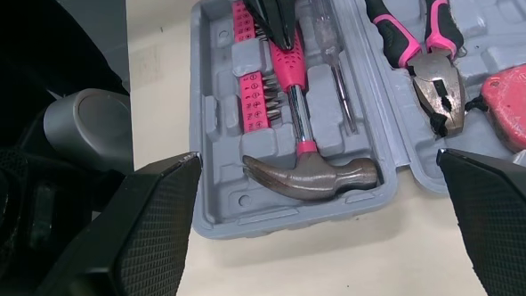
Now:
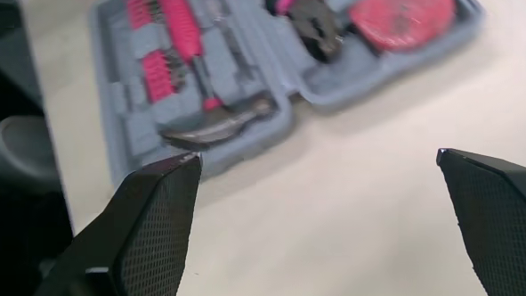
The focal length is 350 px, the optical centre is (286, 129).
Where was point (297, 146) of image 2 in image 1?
[393, 223]
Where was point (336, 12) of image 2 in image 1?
[467, 79]
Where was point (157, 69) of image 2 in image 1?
[255, 94]
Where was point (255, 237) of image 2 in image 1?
out of view
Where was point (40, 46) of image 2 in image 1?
[136, 31]
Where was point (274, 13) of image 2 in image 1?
[393, 63]
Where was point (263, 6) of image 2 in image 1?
[382, 51]
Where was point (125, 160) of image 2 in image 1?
[207, 187]
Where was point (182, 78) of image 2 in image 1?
[279, 110]
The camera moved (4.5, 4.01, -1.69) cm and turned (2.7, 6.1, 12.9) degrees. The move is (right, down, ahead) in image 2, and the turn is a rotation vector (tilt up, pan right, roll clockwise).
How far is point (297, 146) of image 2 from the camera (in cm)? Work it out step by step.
In image 1: (393, 223)
Lens distortion: small
Without the rotation = (393, 223) rotated by (-2.7, -6.1, -12.9) degrees = (374, 216)
Disparity in x = 374 − 297 = 77 px
Pixels from centre = 374 − 286 = 88 px
Depth = (focal length × move right − pixels from centre × move ahead) / disparity = (350 × 4.5 − 88 × (-1.69)) / 77 = (1575 − (-148.72)) / 77 = 1723.72 / 77 = 22.4 cm
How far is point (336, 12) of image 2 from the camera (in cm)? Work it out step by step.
In image 1: (467, 79)
Lens distortion: small
Without the rotation = (467, 79) rotated by (-2.7, -6.1, -12.9) degrees = (408, 65)
Disparity in x = 408 − 336 = 72 px
Pixels from centre = 408 − 286 = 122 px
Depth = (focal length × move right − pixels from centre × move ahead) / disparity = (350 × 4.5 − 122 × (-1.69)) / 72 = (1575 − (-206.18)) / 72 = 1781.18 / 72 = 24.7 cm
